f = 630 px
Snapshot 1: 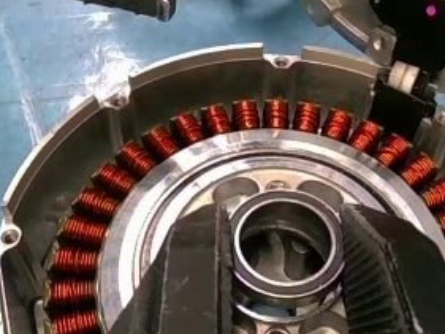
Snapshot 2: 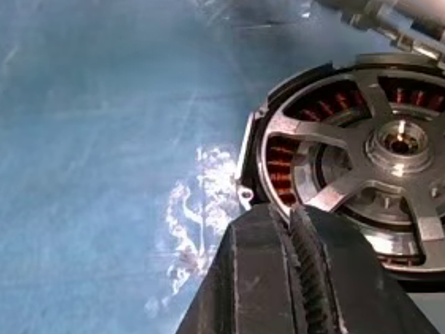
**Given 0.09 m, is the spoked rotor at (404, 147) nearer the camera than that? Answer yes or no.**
No.

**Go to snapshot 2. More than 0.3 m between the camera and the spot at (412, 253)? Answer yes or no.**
No.

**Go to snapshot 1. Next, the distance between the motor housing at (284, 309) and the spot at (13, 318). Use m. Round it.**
0.04 m.

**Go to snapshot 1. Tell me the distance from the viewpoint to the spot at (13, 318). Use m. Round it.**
0.09 m.

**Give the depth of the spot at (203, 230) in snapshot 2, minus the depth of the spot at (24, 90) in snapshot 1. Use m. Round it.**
0.04 m.

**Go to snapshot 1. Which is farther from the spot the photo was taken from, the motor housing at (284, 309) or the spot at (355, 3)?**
The spot at (355, 3).

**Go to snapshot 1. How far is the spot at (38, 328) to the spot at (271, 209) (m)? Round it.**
0.04 m.

